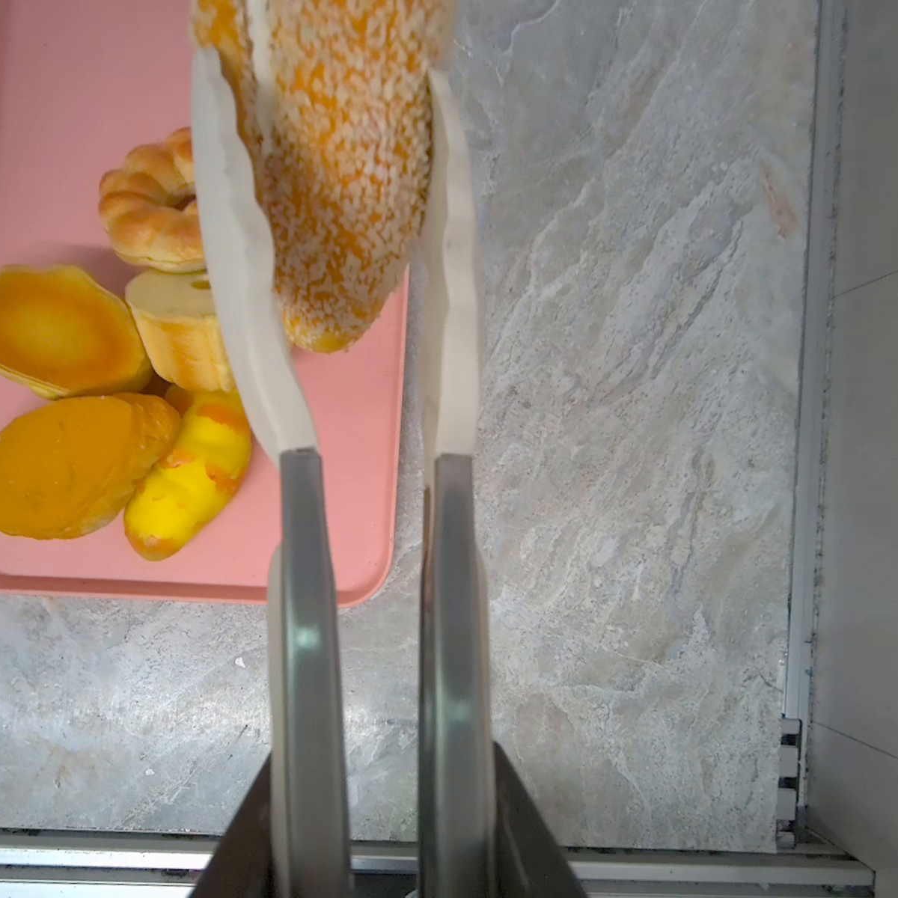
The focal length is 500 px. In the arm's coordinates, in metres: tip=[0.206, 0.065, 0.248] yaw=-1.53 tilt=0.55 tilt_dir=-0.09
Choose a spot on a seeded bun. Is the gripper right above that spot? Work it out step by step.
Seeded bun: pixel (346, 177)
Spot straight below the gripper: (351, 600)
Gap right in the image ≈ -0.006 m
Gap up in the image ≈ 0.114 m
Image right, in the arm's axes = (cos(yaw), sin(yaw)) = (cos(-1.53), sin(-1.53)) = (0.041, -0.999)
Image up, in the arm's axes = (-sin(yaw), cos(yaw)) = (0.999, 0.041)
Move = gap right × image right + gap up × image up = -0.006 × (0.041, -0.999) + 0.114 × (0.999, 0.041) = (0.114, 0.011) m
New position = tip + move = (0.206, 0.065) + (0.114, 0.011) = (0.320, 0.076) m
Distance to move = √(0.114² + 0.011²) = 0.115 m
Lined up (within 0.02 m)? 0.115 ≥ 0.02, so no
